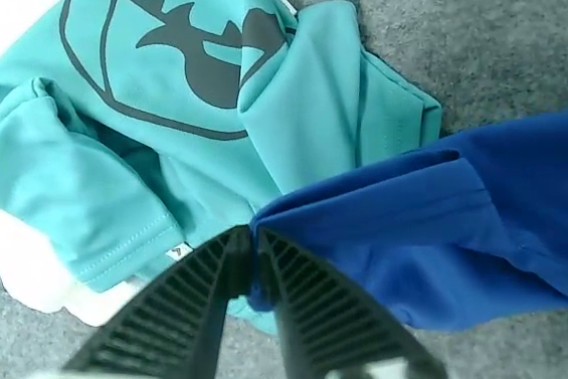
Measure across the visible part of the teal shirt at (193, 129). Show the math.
Real span ≈ 17.1 cm
Endpoints: (88, 285), (281, 2)
Span in the image = √((281 - 88)² + (285 - 2)²) = 343 px
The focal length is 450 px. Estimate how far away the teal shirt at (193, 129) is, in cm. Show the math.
Depth = focal length × real span / span in the image = 450 × 17.1 / 343 = 22.4 cm
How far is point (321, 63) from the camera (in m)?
0.201
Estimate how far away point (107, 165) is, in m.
0.204
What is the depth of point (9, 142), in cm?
19.3
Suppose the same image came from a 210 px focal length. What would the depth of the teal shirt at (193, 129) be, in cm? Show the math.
Depth = focal length × real span / span in the image = 210 × 17.1 / 343 = 10.5 cm
